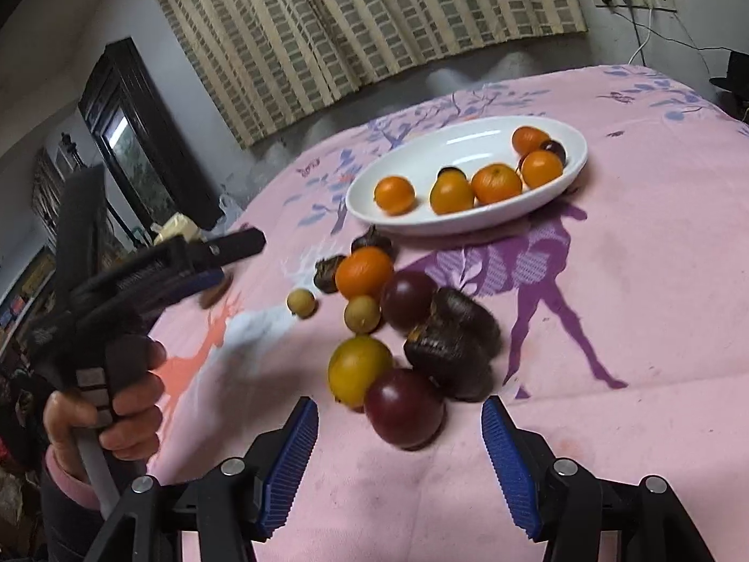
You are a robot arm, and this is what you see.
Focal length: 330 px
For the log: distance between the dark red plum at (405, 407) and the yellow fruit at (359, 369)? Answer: 39 millimetres
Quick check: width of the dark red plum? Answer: 35 millimetres
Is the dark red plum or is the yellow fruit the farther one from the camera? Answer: the yellow fruit
